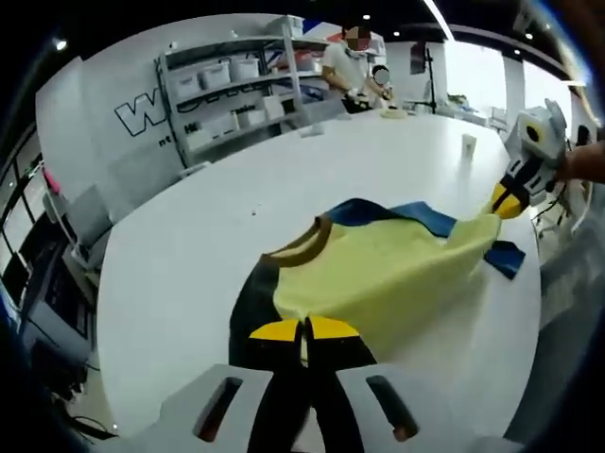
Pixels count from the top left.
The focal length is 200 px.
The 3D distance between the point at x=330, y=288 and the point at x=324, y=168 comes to 40.5 centimetres.
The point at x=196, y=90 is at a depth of 140.7 centimetres.
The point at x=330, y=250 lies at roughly 30.8 centimetres from the camera.
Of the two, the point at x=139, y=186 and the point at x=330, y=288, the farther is the point at x=139, y=186.
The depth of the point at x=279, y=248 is 33.4 centimetres.
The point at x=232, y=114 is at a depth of 188.5 centimetres.
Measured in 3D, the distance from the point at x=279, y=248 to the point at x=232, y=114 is 216.2 centimetres.
